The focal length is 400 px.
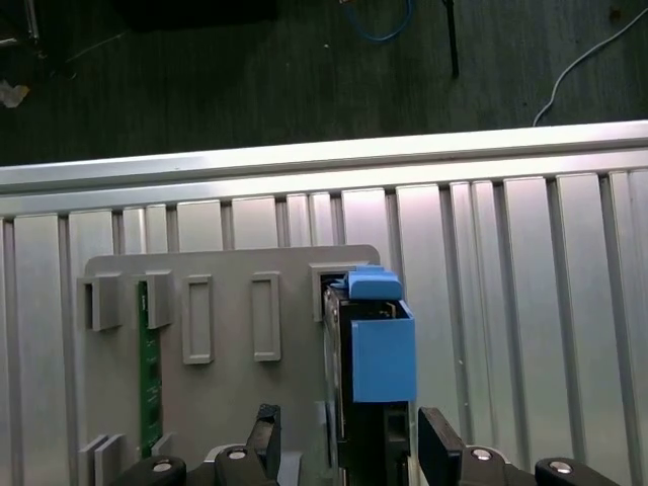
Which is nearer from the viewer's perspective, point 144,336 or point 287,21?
point 144,336

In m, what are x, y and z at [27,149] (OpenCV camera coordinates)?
(-0.831, -0.277, 1.110)

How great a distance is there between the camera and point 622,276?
29.1 centimetres

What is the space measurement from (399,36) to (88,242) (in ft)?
3.685

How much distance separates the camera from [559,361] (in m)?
0.287

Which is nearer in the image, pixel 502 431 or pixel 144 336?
pixel 144 336

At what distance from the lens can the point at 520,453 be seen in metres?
0.284

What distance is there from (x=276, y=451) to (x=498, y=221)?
0.776 ft

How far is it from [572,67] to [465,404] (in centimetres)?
124.7

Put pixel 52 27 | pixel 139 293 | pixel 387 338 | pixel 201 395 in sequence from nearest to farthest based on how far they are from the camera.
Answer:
pixel 387 338 → pixel 139 293 → pixel 201 395 → pixel 52 27

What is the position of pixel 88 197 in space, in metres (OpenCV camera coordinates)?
(-0.171, -0.036, 0.288)

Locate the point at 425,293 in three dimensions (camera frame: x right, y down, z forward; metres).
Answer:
(0.073, 0.032, 0.289)

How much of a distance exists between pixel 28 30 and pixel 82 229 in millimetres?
1084

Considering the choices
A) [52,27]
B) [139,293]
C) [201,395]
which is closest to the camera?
[139,293]

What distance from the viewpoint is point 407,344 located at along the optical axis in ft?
0.424

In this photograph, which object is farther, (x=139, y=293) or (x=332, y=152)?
(x=332, y=152)

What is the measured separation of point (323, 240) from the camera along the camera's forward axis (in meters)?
0.289

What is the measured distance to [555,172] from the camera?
29.4 centimetres

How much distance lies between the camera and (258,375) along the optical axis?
27.6 cm

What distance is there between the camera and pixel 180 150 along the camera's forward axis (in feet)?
3.644

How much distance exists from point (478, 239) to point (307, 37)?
41.36 inches

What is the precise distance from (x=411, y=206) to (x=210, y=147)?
93.8cm

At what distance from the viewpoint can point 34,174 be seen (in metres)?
0.287
